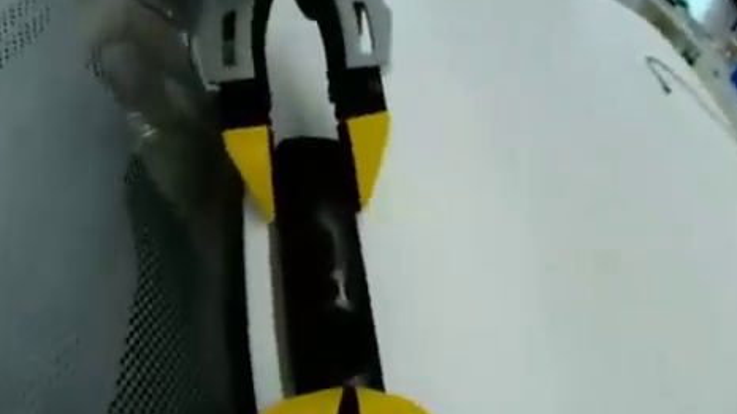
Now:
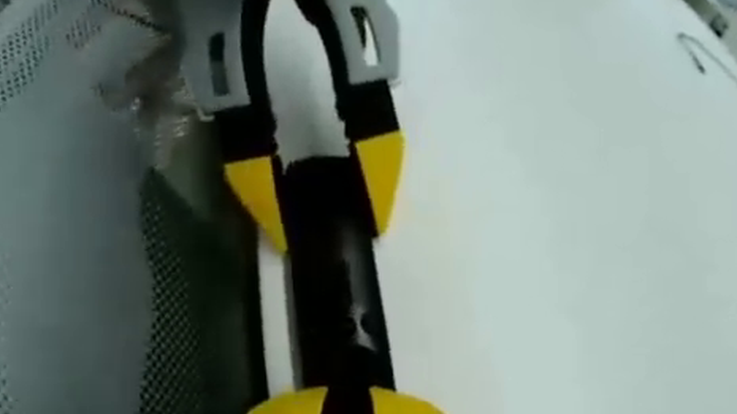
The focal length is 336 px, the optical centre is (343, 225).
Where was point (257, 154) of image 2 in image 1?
[256, 123]
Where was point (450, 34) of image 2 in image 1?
[434, 41]
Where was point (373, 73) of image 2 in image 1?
[367, 60]
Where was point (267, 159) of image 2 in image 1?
[264, 128]
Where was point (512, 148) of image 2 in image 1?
[491, 147]
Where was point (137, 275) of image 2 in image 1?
[117, 254]
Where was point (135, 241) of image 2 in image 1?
[117, 221]
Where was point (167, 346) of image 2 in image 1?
[146, 329]
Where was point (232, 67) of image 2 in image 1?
[241, 42]
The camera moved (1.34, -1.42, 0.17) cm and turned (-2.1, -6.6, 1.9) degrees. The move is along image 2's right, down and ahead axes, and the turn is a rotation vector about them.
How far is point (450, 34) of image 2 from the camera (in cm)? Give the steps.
Match in image 1: (434, 41)
Lens distortion: too large to triangulate
Depth: about 23.5 cm
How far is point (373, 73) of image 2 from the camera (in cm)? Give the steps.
Match in image 1: (367, 60)
Lens distortion: too large to triangulate
Depth: about 12.4 cm
